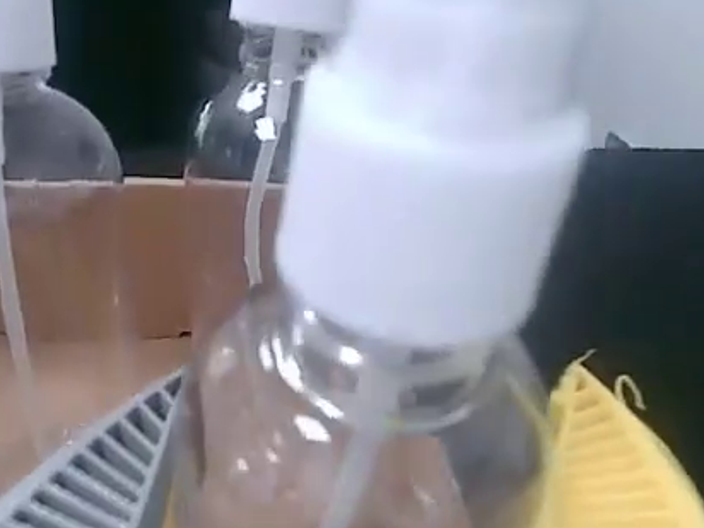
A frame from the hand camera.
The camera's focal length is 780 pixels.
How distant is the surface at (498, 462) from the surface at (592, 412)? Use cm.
1.8

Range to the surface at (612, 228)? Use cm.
35.2

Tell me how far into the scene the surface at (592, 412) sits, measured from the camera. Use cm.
11.2

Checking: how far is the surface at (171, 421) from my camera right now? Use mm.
112

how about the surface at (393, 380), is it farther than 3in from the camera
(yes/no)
Yes.

